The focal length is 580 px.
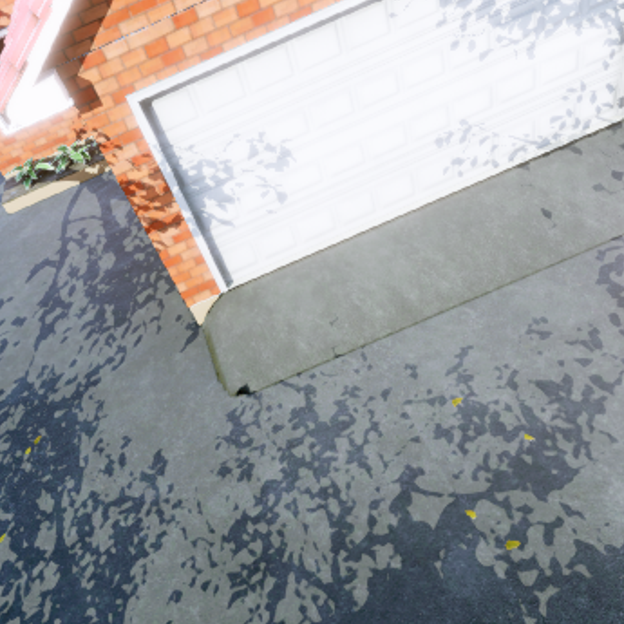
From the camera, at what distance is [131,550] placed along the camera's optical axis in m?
5.17

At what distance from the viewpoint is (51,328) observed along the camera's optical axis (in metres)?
7.61

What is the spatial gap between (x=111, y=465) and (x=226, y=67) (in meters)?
4.12

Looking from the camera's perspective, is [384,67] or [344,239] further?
[344,239]

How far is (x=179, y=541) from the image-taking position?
5.13 meters

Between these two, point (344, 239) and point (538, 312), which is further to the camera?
point (344, 239)

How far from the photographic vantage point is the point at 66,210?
32.0 feet

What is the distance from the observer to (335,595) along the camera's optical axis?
458 cm

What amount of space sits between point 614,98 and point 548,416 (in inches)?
160

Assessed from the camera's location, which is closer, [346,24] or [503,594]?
[503,594]

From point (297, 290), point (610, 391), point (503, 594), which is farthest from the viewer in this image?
point (297, 290)

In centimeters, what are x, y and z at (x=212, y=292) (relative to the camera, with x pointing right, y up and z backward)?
(-119, 24, -669)

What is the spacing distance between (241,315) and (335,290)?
109cm

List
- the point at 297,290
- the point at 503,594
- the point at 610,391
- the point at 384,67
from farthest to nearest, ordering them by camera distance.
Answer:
the point at 297,290 > the point at 384,67 > the point at 610,391 > the point at 503,594

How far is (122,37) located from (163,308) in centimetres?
354

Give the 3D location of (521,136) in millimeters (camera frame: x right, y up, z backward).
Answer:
(2357, 2031, -6926)

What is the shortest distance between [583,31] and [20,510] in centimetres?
765

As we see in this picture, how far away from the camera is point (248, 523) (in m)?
5.12

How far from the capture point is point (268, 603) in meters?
4.64

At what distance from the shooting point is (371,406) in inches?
223

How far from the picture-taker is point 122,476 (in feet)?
18.8

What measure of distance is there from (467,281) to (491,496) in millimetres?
2347

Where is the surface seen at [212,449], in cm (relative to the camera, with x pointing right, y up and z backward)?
(-101, -135, -572)
